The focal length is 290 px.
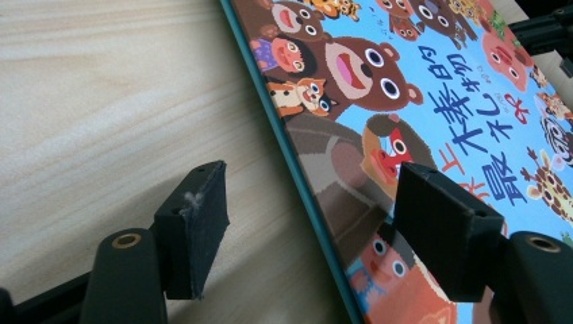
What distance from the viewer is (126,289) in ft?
0.159

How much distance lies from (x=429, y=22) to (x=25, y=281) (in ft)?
0.790

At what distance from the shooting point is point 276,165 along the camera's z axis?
0.431ft

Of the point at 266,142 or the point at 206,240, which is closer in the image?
the point at 206,240

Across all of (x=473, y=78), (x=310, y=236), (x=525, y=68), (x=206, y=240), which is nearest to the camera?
(x=206, y=240)

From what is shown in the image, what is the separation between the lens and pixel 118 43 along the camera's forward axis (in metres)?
0.120

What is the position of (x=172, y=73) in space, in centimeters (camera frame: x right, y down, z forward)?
(-4.9, -3.8, 12.6)

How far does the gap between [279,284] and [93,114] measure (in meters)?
0.092

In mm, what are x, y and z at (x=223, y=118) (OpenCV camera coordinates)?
(-27, -19, 128)

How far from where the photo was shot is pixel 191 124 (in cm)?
12.0

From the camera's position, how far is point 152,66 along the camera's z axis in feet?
0.402

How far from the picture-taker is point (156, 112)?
4.55 inches

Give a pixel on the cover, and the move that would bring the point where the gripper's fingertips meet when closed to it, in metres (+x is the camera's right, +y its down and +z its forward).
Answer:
(377, 87), offset (0.034, -0.044, 0.028)

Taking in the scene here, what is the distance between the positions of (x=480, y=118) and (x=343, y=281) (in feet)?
0.490

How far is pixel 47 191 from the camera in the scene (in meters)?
0.090

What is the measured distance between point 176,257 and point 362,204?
6.0cm

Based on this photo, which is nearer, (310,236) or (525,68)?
(310,236)

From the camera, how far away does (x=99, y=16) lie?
0.121 metres
